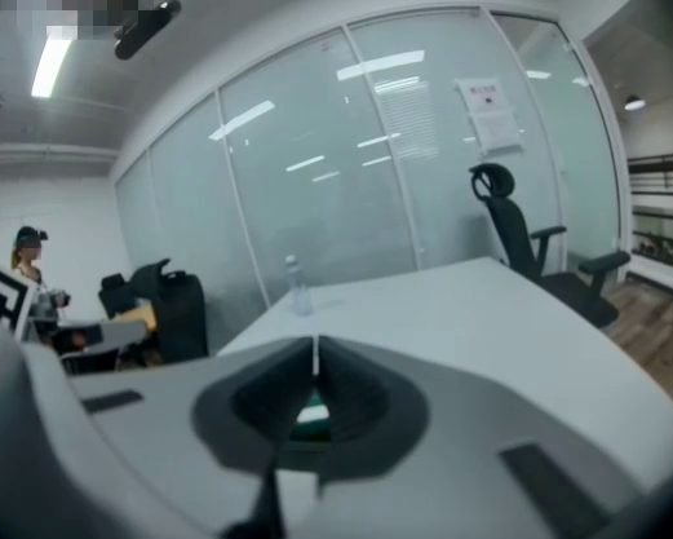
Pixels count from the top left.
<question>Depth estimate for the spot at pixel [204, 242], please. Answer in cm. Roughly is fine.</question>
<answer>141</answer>
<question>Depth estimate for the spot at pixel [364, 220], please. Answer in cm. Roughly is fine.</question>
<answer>112</answer>
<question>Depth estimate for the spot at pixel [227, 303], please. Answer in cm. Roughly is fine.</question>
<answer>154</answer>
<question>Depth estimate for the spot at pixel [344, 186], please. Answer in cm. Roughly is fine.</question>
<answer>108</answer>
